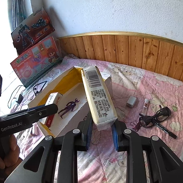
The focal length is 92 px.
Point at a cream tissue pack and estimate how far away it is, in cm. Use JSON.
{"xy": [98, 96], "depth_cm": 9.8}
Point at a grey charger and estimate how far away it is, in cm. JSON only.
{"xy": [131, 101], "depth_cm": 36.6}
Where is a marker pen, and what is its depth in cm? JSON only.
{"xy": [165, 130], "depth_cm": 24.9}
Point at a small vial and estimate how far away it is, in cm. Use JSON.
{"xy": [145, 105], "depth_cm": 34.9}
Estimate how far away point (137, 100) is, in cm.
38.2
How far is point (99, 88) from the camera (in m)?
0.103
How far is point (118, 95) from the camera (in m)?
0.421
